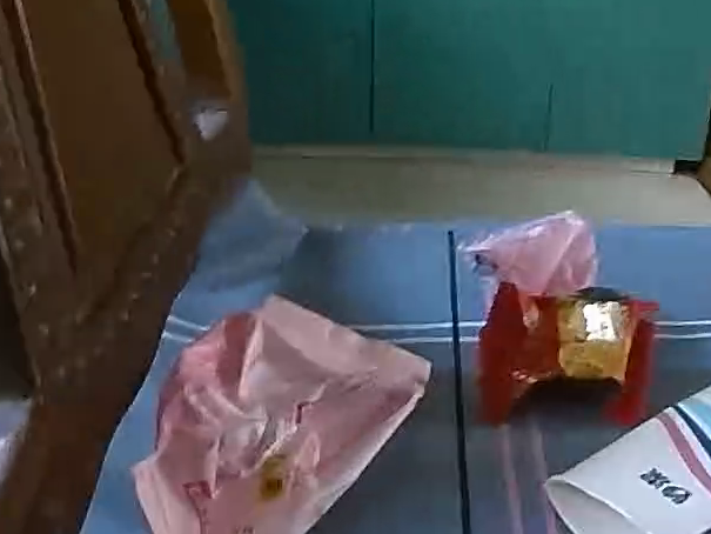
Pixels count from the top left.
Operator: Disregarding distance from the camera, which is smaller: the small pink bag at (540, 248) or the crumpled pink bag at (263, 442)?
Options: the crumpled pink bag | the small pink bag
Robot: the small pink bag
Operator: I need the small pink bag at (540, 248) at the crumpled pink bag at (263, 442). Do I move it left or right in the picture?
Options: left | right
Robot: left
Operator: Relative to the paper cup at (675, 489), how far left/right, up/down and forward/back is the red snack wrapper at (563, 348), using the camera's directions?
Options: 0.022 metres to the right / 0.050 metres down / 0.088 metres forward | 0.022 metres to the left / 0.050 metres up / 0.088 metres forward | 0.022 metres to the right / 0.050 metres up / 0.088 metres forward | 0.022 metres to the left / 0.050 metres down / 0.088 metres forward
Robot: 0.022 metres to the left / 0.050 metres up / 0.088 metres forward
Operator: To bring the crumpled pink bag at (263, 442) over to the red snack wrapper, does the robot need to move it down or up in the image?
Options: down | up
Robot: up
Operator: which way does the crumpled pink bag at (263, 442) move in the image to get to the small pink bag at (540, 248), up or down?
Options: up | down
Robot: up
